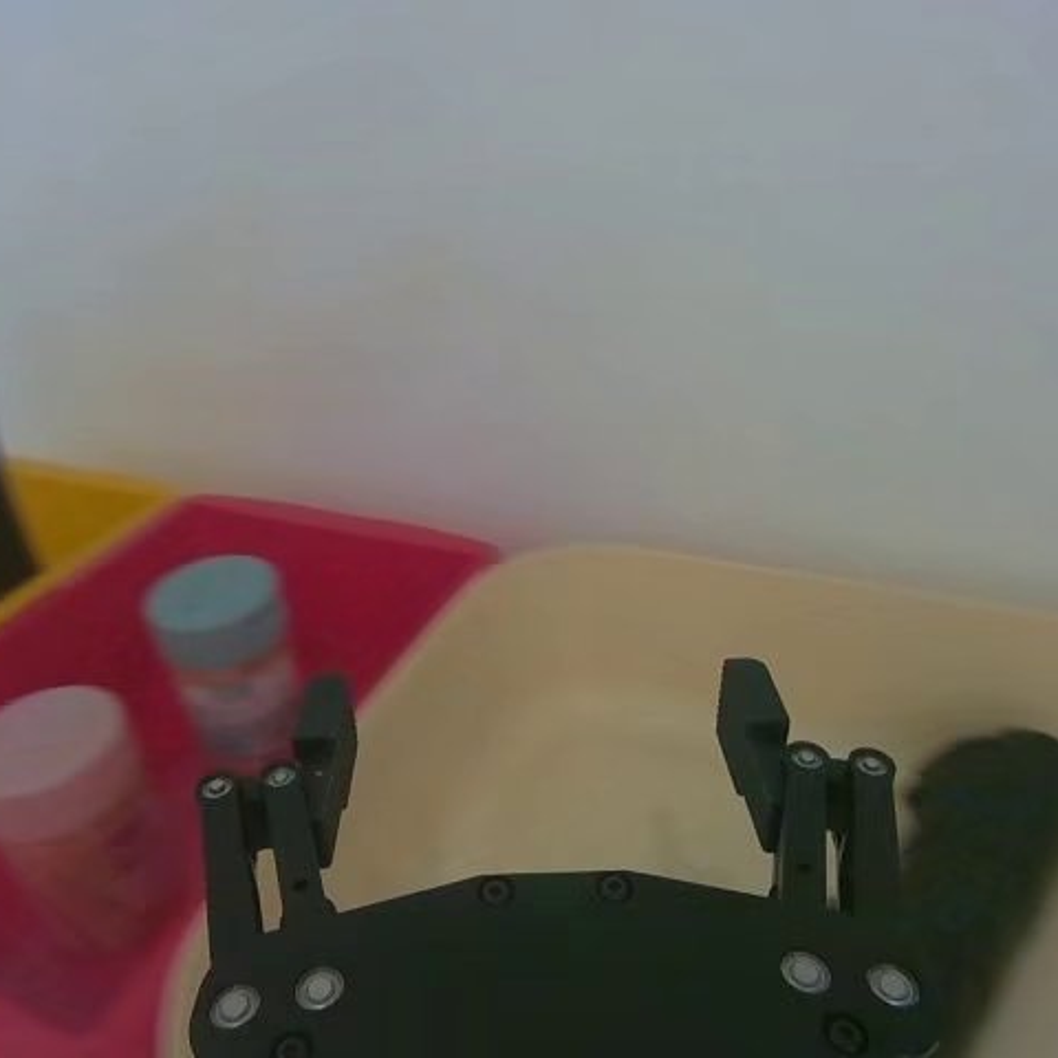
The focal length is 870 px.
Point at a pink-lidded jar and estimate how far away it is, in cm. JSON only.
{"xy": [49, 783], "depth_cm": 25.2}
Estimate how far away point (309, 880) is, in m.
0.13
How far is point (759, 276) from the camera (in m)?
0.31
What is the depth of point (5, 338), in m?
0.51
